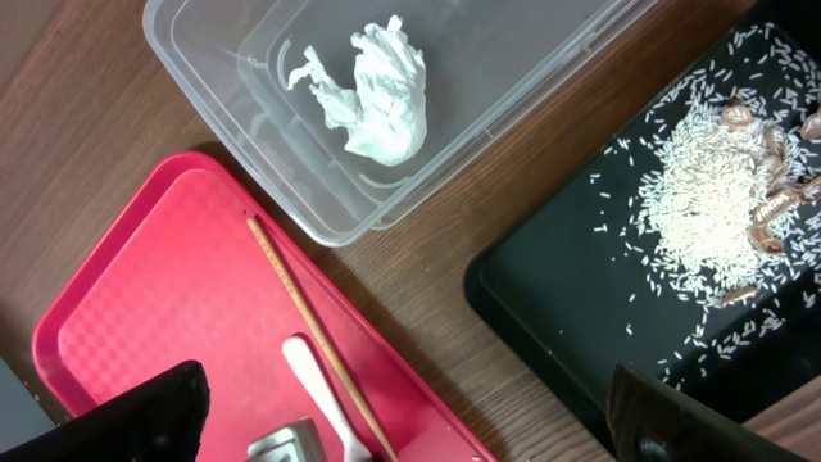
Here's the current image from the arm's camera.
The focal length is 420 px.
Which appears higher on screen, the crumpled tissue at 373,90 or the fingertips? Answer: the crumpled tissue at 373,90
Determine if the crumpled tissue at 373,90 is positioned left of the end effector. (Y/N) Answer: Y
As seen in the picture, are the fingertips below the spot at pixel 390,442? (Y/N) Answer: N
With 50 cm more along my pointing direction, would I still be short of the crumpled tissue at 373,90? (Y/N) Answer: N
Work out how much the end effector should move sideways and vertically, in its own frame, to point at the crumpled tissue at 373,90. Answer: 2.4 cm to the left and 4.0 cm up
